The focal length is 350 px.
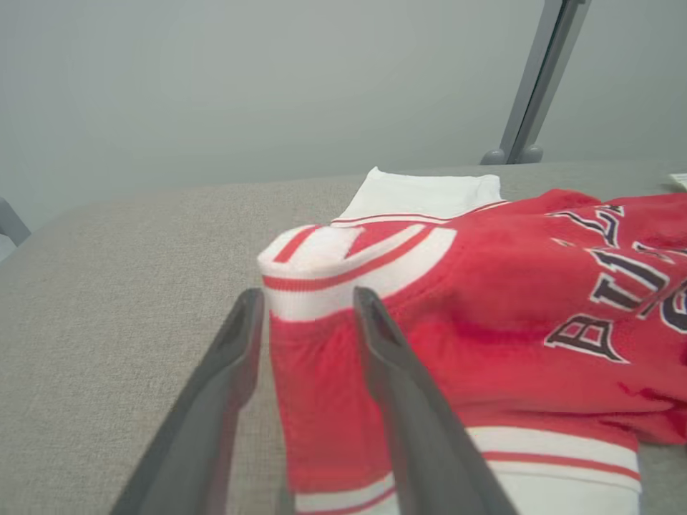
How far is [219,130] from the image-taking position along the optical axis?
0.575 m

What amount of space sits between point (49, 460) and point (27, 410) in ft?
0.137

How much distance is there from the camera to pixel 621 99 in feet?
2.095

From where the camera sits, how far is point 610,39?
569 mm

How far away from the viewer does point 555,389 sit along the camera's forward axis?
0.571 feet

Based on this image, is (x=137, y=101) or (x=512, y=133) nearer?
(x=137, y=101)

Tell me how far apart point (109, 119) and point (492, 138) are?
652 millimetres

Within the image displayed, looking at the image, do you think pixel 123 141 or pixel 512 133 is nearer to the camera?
pixel 123 141

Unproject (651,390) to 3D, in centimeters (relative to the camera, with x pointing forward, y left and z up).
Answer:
(17.9, -15.4, -6.6)

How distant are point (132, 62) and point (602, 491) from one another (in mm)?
657

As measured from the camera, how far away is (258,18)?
18.95 inches

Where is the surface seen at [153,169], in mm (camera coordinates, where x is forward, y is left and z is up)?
(602, 336, 156)

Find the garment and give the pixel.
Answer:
(502,286)

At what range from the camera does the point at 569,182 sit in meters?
0.358

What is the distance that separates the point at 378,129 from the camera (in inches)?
24.20

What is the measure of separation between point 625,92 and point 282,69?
58.1cm

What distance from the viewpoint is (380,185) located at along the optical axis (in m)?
0.358

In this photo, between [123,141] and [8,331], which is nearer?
[8,331]
